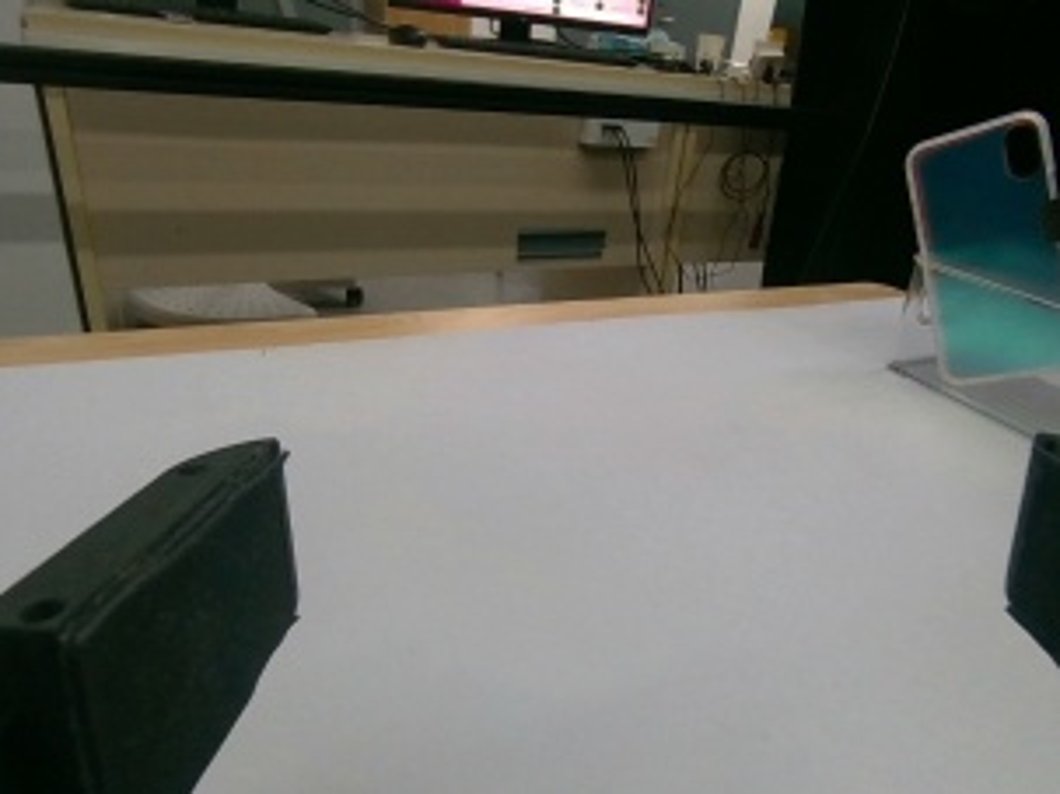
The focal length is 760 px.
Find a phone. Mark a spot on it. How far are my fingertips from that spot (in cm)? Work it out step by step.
Where the fingertips would meet: pixel (635, 469), depth ≈ 11.4 cm
Phone: pixel (981, 169), depth ≈ 42.7 cm
Ahead = object depth − fingertip depth = 42.7 − 11.4 = 31.3 cm
Right of the fingertips ≈ 22.3 cm
Down from the fingertips ≈ -14.9 cm
Distance = √(ahead² + right² + down²) = √(31.3² + 22.3² + (-14.9)²) = 41.2 cm
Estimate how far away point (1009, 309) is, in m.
0.425
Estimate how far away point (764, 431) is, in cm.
38.6
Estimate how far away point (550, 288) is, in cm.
175.5
